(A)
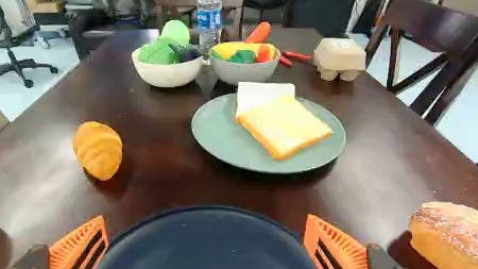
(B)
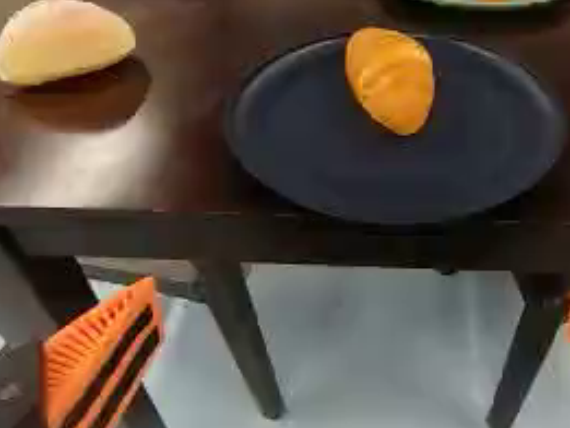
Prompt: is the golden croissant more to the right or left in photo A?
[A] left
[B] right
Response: [A] left

